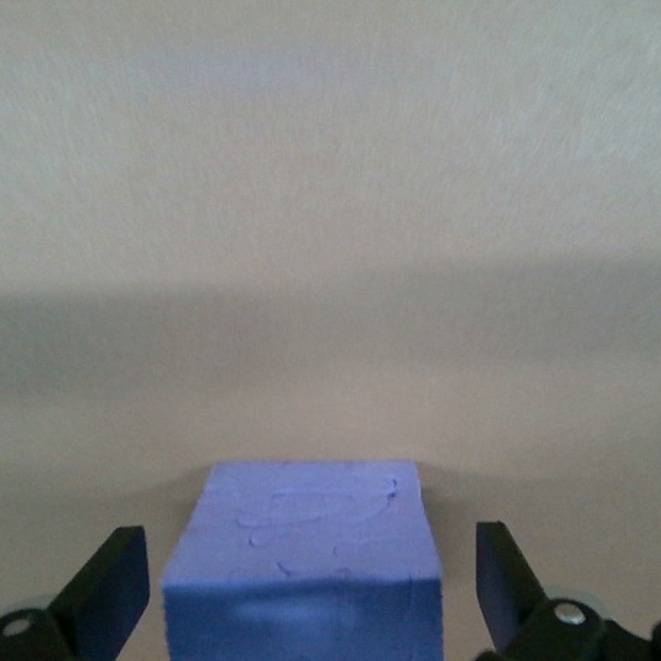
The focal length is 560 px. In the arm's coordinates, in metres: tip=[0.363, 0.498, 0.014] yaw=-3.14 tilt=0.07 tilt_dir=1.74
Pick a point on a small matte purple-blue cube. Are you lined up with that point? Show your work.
Small matte purple-blue cube: at (301, 564)
Spot straight below the gripper: (313, 531)
Error right in the image ≈ 0.000 m
Error up in the image ≈ 0.015 m, after correcting for the viewing angle (in raw pixels, the point is below the landing spot)
Image right, in the arm's axes = (cos(yaw), sin(yaw)) = (cos(-3.14), sin(-3.14)) = (-1.000, -0.002)
Image up, in the arm's axes = (-sin(yaw), cos(yaw)) = (0.002, -1.000)
Move = error right × image right + error up × image up = 0.000 × (-1.000, -0.002) + 0.015 × (0.002, -1.000) = (0.000, -0.015) m
Target = tip + move = (0.363, 0.498) + (0.000, -0.015) = (0.363, 0.483) m
Distance to move = √(0.000² + (-0.015)²) = 0.015 m
Lined up (within 0.02 m)? 0.015 < 0.02, so yes
